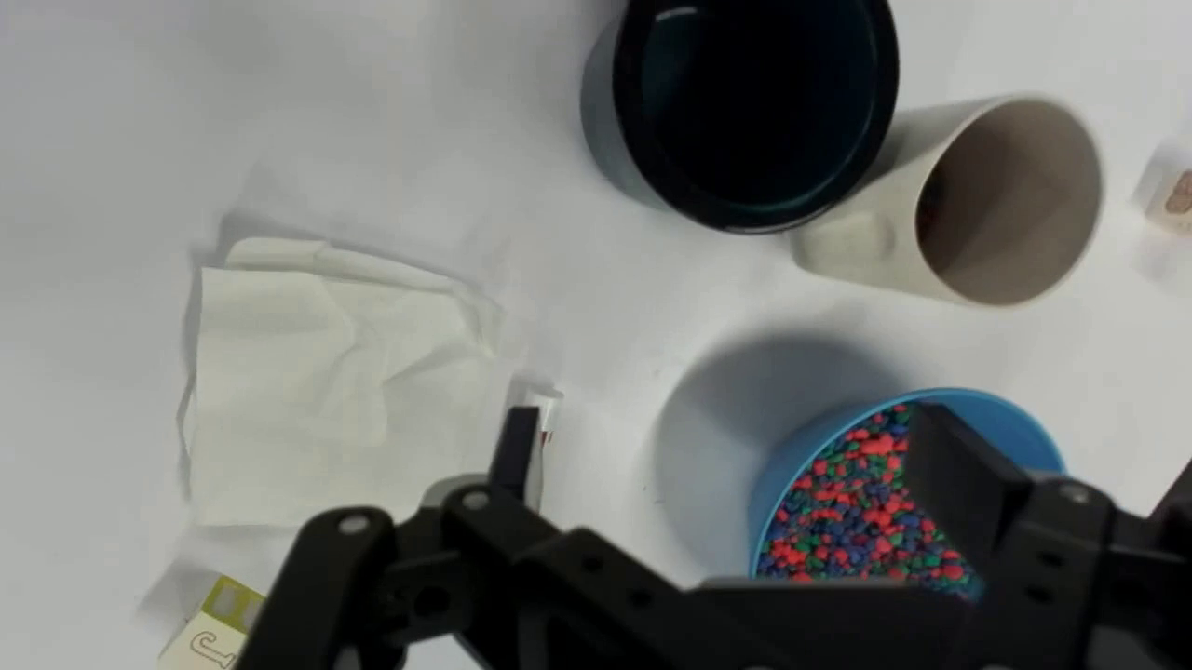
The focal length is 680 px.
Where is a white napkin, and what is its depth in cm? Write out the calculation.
Pixel: (349, 382)
Edges: (195, 381), (506, 384)
Size in pixels = sqrt((506 - 195)^2 + (384 - 381)^2) = 311 px
Actual size: about 13.5 cm
Distance from the camera = focal length * actual size / size in pixels = 680 * 13.5 / 311 = 29.5 cm
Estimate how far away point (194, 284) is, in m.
0.292
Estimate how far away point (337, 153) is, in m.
0.291
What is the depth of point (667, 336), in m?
0.347
